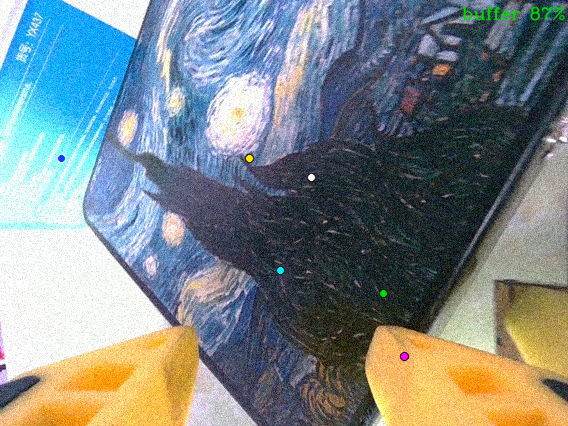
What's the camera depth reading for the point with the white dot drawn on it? 10.6 centimetres.
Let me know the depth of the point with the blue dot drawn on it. 24.0 centimetres.
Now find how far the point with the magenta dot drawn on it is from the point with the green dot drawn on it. 1.9 centimetres.
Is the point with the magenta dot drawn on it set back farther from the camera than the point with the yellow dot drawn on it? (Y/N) N.
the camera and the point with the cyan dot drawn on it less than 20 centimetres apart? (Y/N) Y.
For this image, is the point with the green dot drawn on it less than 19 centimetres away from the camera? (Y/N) Y.
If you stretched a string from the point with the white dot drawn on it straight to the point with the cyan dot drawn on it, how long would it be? 3.1 centimetres.
